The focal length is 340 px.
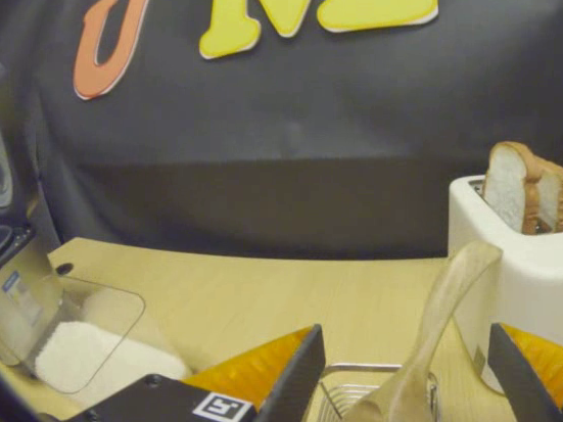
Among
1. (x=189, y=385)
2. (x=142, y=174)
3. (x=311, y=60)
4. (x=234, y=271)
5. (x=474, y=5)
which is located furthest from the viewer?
(x=142, y=174)

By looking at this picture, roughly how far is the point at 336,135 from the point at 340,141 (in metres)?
0.011

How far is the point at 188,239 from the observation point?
0.629 meters

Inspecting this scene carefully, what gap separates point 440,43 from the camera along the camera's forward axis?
0.317 meters

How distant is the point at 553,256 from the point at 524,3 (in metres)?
0.350

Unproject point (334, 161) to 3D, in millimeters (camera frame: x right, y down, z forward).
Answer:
(68, -73, 434)

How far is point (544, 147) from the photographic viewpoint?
1.017 feet

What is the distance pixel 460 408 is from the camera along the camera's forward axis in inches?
7.42

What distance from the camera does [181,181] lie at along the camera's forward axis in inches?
22.58

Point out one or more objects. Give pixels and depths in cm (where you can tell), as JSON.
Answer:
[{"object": "wooden spoon", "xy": [418, 372]}, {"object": "white toaster", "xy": [555, 275], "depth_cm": 13.0}]

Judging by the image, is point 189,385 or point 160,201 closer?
point 189,385

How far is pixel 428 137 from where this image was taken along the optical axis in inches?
14.53

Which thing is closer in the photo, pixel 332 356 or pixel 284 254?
pixel 332 356

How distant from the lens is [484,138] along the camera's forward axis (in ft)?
1.114

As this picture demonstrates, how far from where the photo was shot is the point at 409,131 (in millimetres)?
377

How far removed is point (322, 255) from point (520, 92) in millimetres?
379

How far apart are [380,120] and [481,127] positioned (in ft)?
0.409

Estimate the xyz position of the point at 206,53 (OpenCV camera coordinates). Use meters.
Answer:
(-0.139, -0.271, 0.476)
